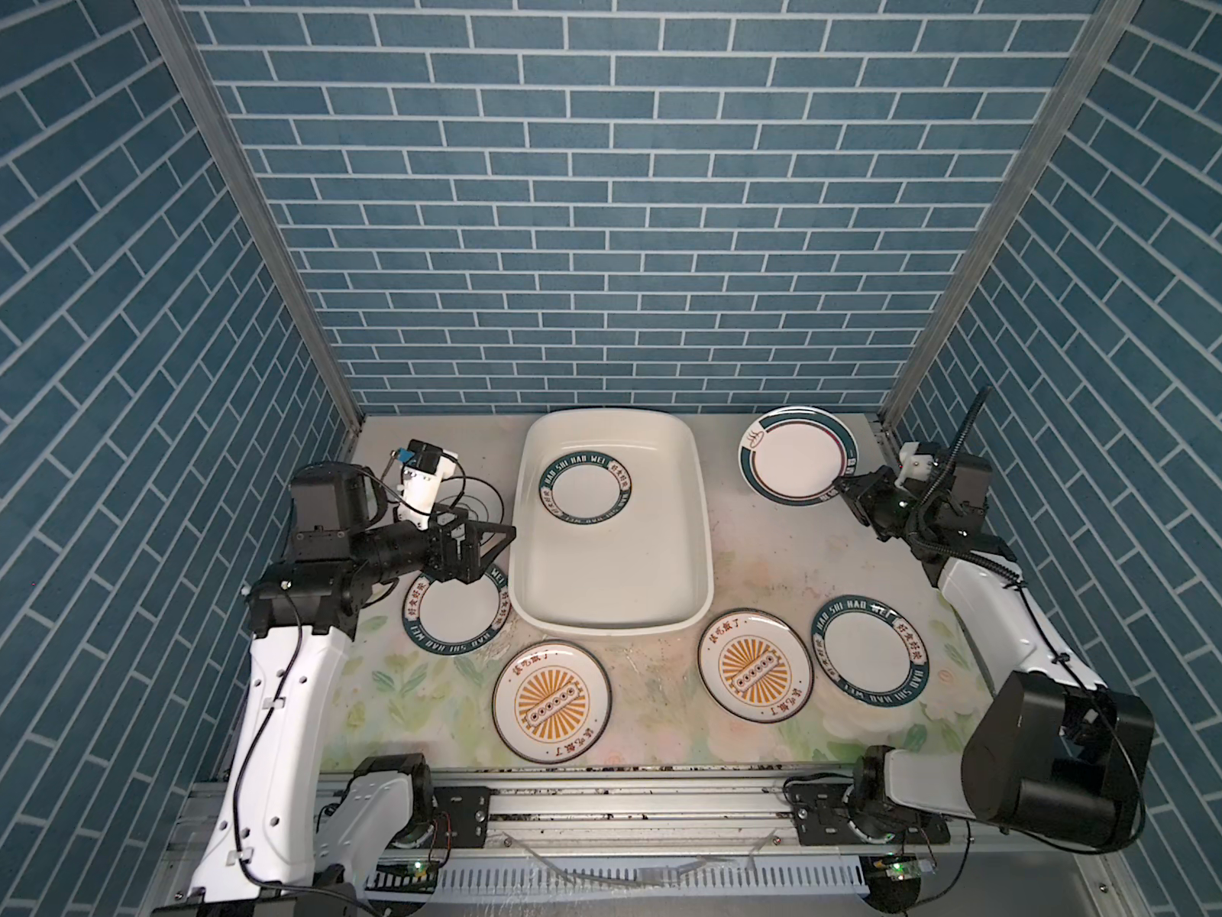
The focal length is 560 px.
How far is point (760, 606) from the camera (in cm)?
96.4
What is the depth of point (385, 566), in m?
0.574
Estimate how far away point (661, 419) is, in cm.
111.2
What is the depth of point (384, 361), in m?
1.151
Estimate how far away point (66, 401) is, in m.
0.591
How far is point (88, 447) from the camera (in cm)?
61.9
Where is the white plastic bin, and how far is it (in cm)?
(647, 571), 99.4 cm
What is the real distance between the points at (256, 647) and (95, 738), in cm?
37.0
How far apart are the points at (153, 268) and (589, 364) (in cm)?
71.4
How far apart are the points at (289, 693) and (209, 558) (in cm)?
50.6
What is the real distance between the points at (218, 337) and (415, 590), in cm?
48.8
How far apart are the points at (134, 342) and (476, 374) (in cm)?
58.9
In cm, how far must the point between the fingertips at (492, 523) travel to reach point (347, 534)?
20.0
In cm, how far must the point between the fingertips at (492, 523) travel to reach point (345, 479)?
20.3
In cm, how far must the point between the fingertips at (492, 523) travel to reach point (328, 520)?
21.3
